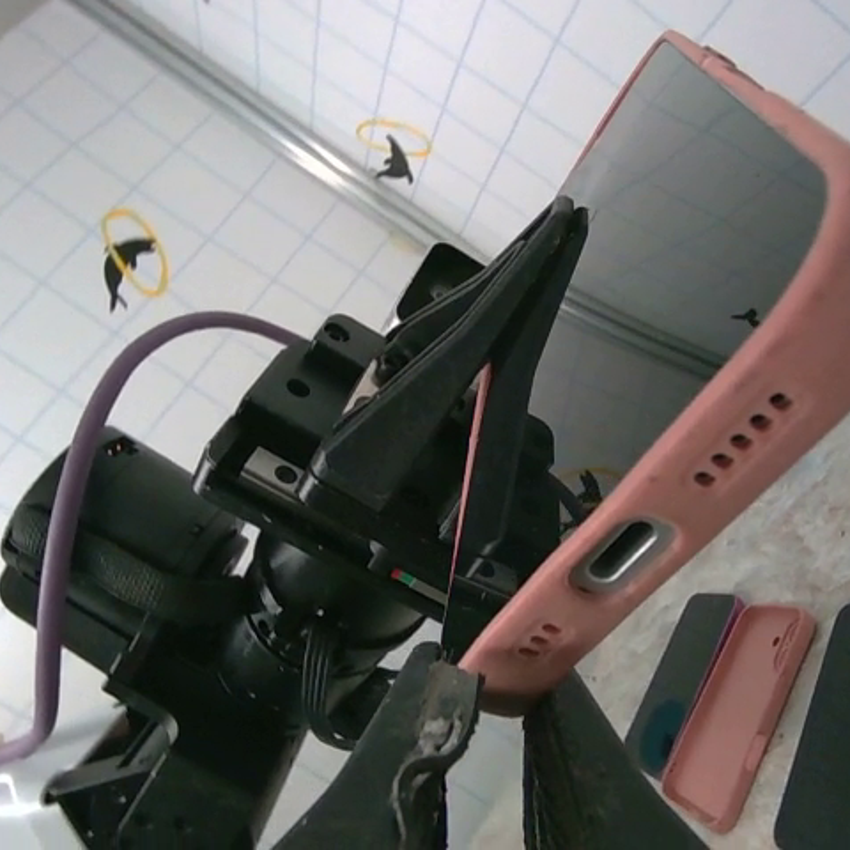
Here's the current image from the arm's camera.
Left/right offset of the salmon-pink phone case at (719, 751) with respect to the end effector?
15.4 centimeters to the right
Advance the TCP 52 centimeters along its approach direction: would it remain short of the salmon-pink phone case at (719, 751)?
no
how much up/down does the arm need to go, in the end effector's frame, to face the salmon-pink phone case at (719, 751) straight on
31.6 centimeters down
